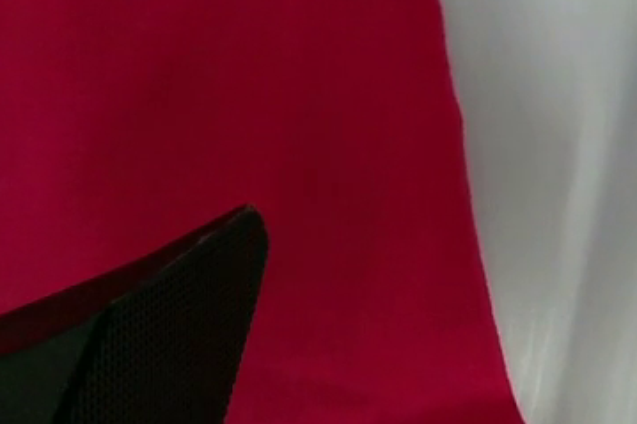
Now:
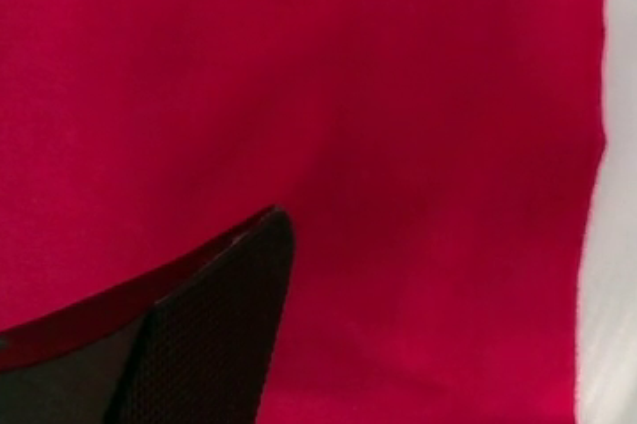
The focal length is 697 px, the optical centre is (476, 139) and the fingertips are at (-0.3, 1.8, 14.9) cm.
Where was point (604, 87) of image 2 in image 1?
[451, 64]
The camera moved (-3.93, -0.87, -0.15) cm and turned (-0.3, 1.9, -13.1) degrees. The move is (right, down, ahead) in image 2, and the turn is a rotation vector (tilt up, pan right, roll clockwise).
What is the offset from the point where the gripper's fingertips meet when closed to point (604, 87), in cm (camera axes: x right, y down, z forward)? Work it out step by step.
Match in image 1: (451, 64)
Lens distortion: small
Without the rotation = (451, 64) rotated by (0.3, -1.9, 13.1) degrees = (446, 54)
Parallax in x = 446 - 604 = -158 px
Pixels from centre = 446 - 476 = -30 px
Depth = (focal length × move right - pixels from centre × move ahead) / parallax = (697 × (-3.93) - (-30) × (-0.15)) / (-158) = (-2739.21 - 4.5) / (-158) = -2743.71 / (-158) = 17.4 cm
Right of the camera = (x - centre x) × depth / focal length = (604 - 476) × 17.4 / 697 = 3.2 cm
Down from the camera = (y - centre y) × depth / focal length = (87 - 139) × 17.4 / 697 = -1.3 cm
From the fingertips = (right, down, depth) - fingertips = (3.2, -1.3, 17.4) - (-0.3, 1.8, 14.9) = (3.5, -3.1, 2.5) cm
Is that point where the fingertips would close? no
